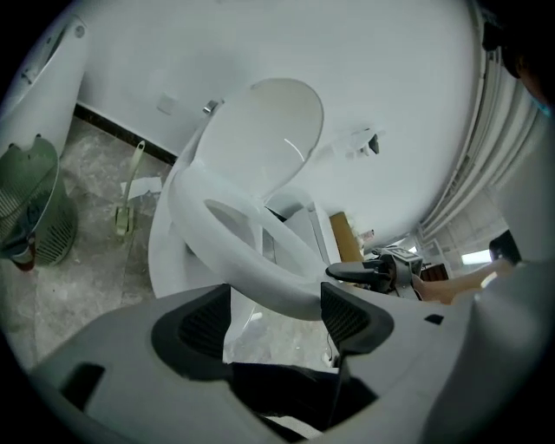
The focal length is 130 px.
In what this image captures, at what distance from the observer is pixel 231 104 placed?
27.3 cm

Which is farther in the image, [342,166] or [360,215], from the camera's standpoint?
[360,215]

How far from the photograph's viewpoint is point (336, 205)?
56.31 inches

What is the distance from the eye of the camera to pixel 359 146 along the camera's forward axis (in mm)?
670

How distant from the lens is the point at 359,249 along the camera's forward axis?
1.300 m

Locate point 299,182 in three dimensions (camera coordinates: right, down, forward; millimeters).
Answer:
(179, -318, 1053)

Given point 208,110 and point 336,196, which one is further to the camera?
point 336,196

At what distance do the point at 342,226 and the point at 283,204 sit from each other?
765 mm

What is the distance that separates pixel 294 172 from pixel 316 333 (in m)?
1.519

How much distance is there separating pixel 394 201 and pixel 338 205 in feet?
3.254

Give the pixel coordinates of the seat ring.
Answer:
(251, 251)

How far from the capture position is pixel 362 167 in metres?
0.966

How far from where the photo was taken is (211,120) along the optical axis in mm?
284

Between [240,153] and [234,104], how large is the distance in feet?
0.493

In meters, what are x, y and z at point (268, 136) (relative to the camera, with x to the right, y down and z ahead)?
(-0.031, -0.274, 0.381)

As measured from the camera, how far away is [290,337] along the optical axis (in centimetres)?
83.5

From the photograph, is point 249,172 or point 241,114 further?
point 249,172

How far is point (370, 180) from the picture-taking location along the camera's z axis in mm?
1116
